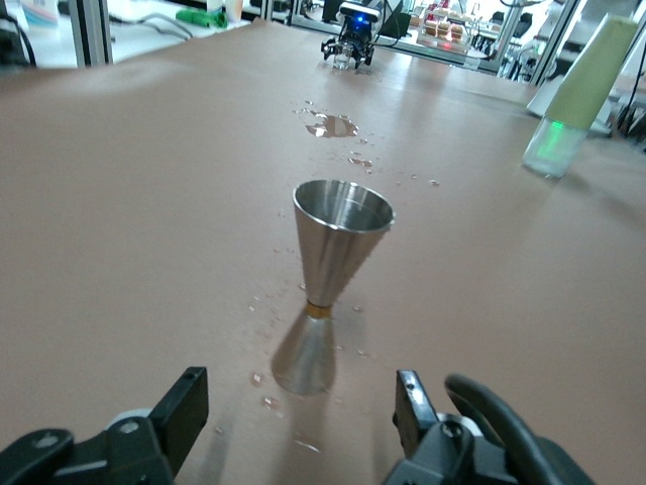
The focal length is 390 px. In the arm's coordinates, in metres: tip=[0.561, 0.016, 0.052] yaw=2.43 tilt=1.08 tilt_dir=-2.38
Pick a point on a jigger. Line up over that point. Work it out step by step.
Jigger: at (330, 275)
Going straight down, the gripper lands at: (287, 461)
Offset right in the picture ≈ 0.008 m
Offset up in the picture ≈ 0.044 m
Picture right, in the arm's axes = (cos(yaw), sin(yaw)) = (cos(2.43), sin(2.43)) = (-0.757, 0.653)
Picture up, in the arm's axes = (-sin(yaw), cos(yaw)) = (-0.653, -0.757)
Move = offset right * picture right + offset up * picture up = 0.008 * (-0.757, 0.653) + 0.044 * (-0.653, -0.757) = (-0.035, -0.028) m
Target = tip + move = (0.561, 0.016) + (-0.035, -0.028) = (0.526, -0.012) m
Distance to move = sqrt((-0.035)^2 + (-0.028)^2) = 0.045 m
Lined up before moving (within 0.02 m)? 0.045 >= 0.02, so no
